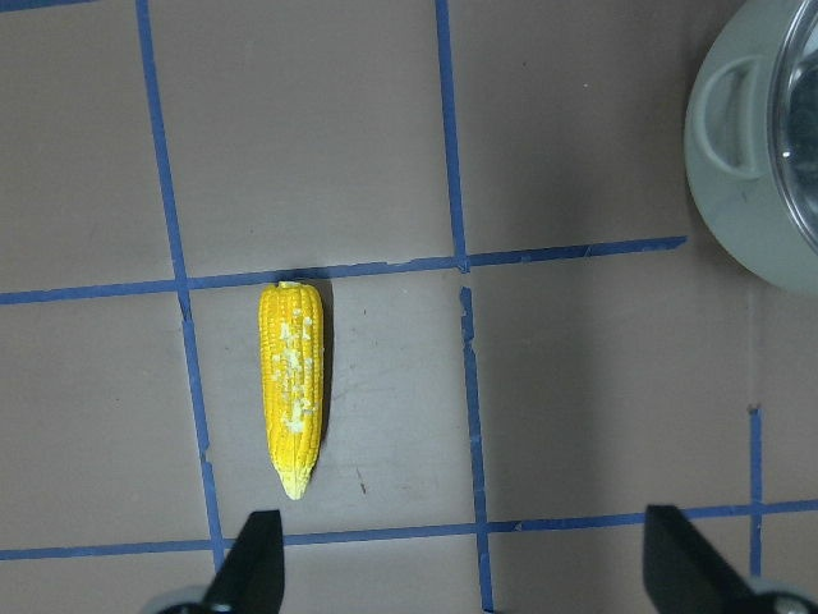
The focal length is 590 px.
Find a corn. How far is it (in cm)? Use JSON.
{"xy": [290, 316], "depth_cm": 45.7}
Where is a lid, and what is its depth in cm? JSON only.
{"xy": [794, 67], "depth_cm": 34.0}
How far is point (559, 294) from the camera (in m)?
0.494
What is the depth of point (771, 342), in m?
0.494
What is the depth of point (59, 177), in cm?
49.1
